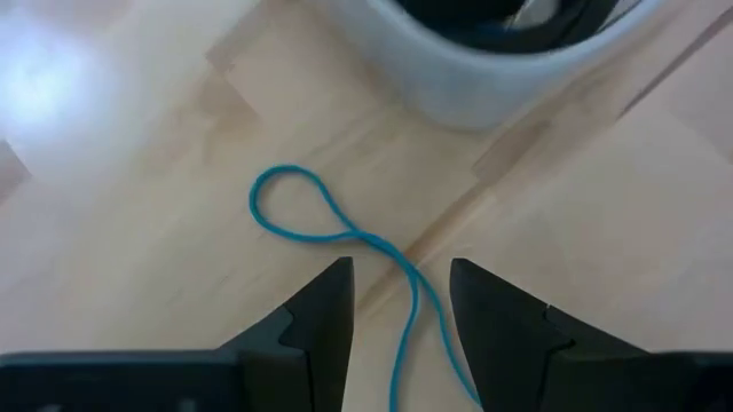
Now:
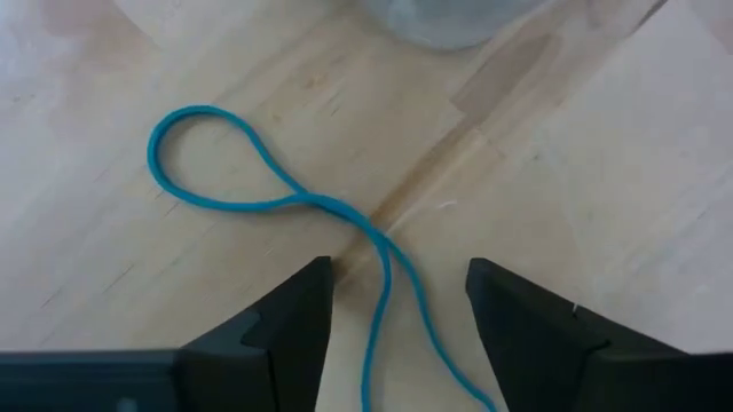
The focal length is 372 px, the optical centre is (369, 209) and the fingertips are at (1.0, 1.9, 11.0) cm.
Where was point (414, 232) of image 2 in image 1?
[438, 267]
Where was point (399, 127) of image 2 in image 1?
[429, 186]
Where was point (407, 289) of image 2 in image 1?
[432, 313]
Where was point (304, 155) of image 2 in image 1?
[358, 202]
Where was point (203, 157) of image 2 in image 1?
[286, 201]
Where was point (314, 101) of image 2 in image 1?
[368, 164]
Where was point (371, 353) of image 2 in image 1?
[400, 364]
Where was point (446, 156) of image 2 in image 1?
[465, 209]
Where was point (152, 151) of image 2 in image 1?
[252, 195]
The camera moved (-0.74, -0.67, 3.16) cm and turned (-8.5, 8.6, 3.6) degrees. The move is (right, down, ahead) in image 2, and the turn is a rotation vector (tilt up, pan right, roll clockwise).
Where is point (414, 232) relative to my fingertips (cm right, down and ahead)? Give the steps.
In image 1: (438, 267)
Lens distortion: small
Without the rotation = (438, 267) rotated by (8.5, -8.6, -3.6) degrees = (383, 208)
Disparity in x = 383 - 414 = -31 px
Pixels from centre = 383 - 369 = 14 px
Depth = (focal length * move right - pixels from centre * move ahead) / disparity = (372 * (-0.74) - 14 * 3.16) / (-31) = (-275.28 - 44.24) / (-31) = -319.52 / (-31) = 10.3 cm
Right of the camera = (x - centre x) * depth / focal length = (414 - 369) * 10.3 / 372 = 1.2 cm
Down from the camera = (y - centre y) * depth / focal length = (232 - 209) * 10.3 / 372 = 0.6 cm
Offset = (right, down, depth) - fingertips = (1.2, 0.6, 10.3) - (1.0, 1.9, 11.0) = (0.2, -1.3, -0.7) cm
Between the fingers? maybe
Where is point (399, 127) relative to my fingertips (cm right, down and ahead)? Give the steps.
In image 1: (429, 186)
Lens distortion: small
Without the rotation = (429, 186) rotated by (8.5, -8.6, -3.6) degrees = (370, 128)
Disparity in x = 370 - 399 = -29 px
Pixels from centre = 370 - 369 = 1 px
Depth = (focal length * move right - pixels from centre * move ahead) / disparity = (372 * (-0.74) - 1 * 3.16) / (-29) = (-275.28 - 3.16) / (-29) = -278.44 / (-29) = 9.6 cm
Right of the camera = (x - centre x) * depth / focal length = (399 - 369) * 9.6 / 372 = 0.8 cm
Down from the camera = (y - centre y) * depth / focal length = (127 - 209) * 9.6 / 372 = -2.1 cm
Offset = (right, down, depth) - fingertips = (0.8, -2.1, 9.6) - (1.0, 1.9, 11.0) = (-0.2, -4.0, -1.4) cm
Between the fingers? no
